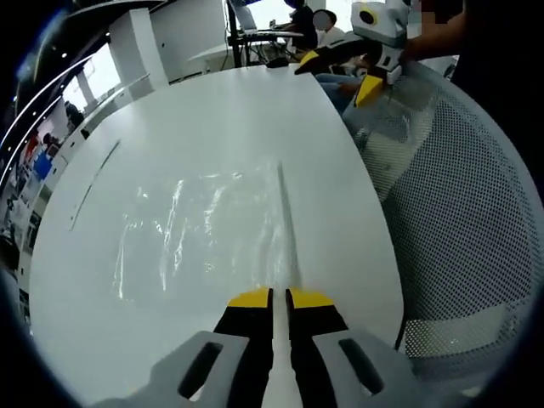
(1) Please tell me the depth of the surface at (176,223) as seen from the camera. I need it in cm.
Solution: about 19.2 centimeters
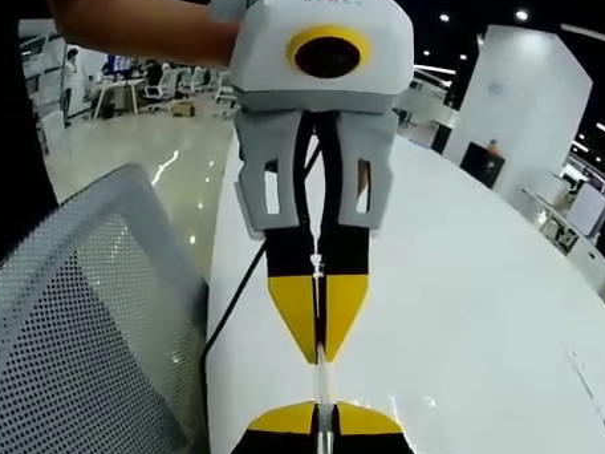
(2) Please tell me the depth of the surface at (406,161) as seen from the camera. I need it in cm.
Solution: about 109.3 centimeters
